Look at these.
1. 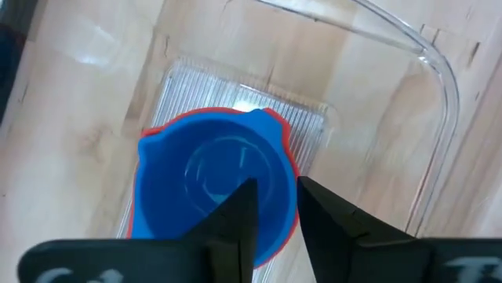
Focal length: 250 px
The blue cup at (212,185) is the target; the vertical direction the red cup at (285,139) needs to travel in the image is down.
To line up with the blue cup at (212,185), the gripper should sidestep left.
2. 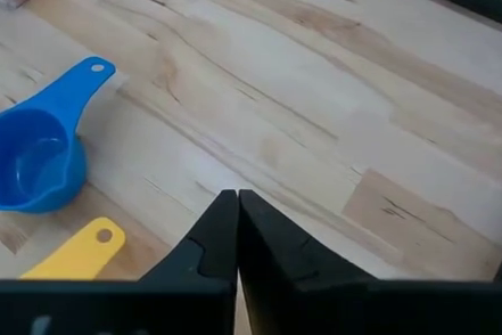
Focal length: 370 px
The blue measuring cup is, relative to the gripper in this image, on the left.
